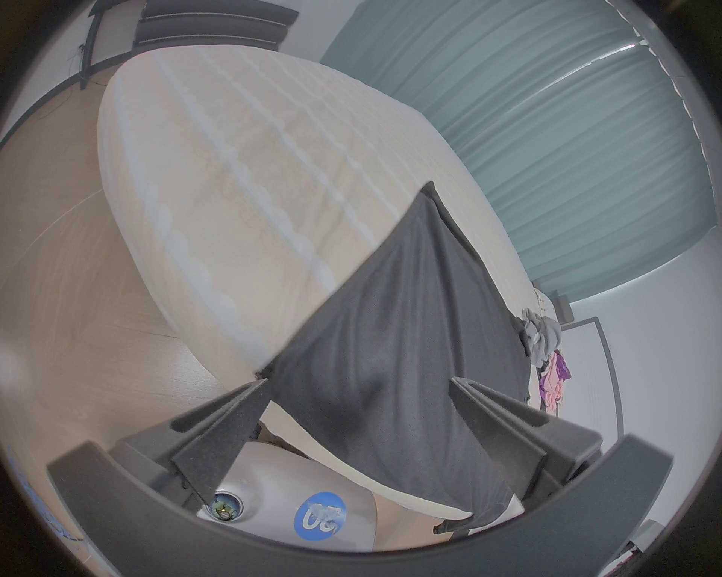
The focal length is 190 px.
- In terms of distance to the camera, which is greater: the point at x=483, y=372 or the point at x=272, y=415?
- the point at x=483, y=372
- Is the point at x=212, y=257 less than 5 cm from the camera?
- no
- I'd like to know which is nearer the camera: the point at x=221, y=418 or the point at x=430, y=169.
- the point at x=221, y=418
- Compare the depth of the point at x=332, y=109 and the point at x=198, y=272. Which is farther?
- the point at x=332, y=109
